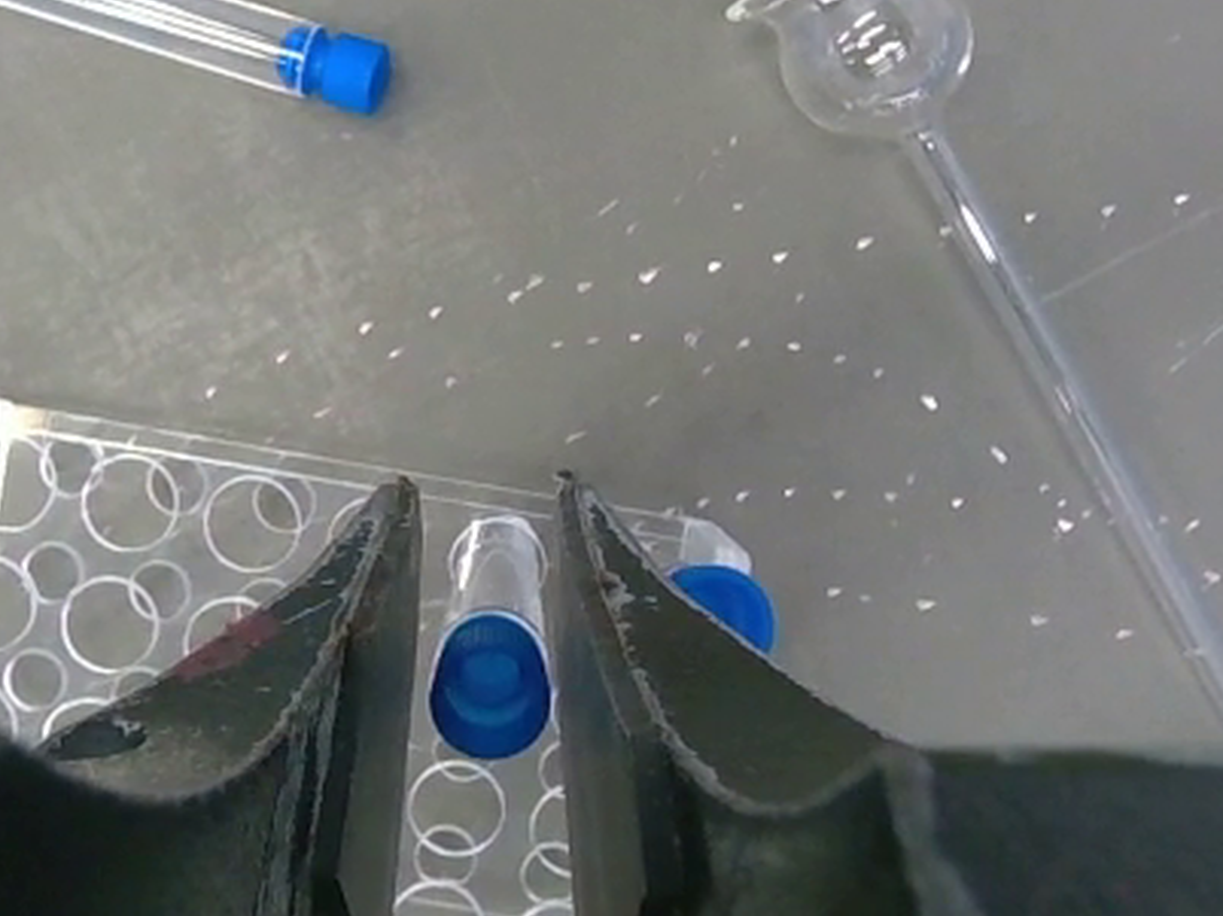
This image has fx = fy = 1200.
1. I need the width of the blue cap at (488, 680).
12 mm
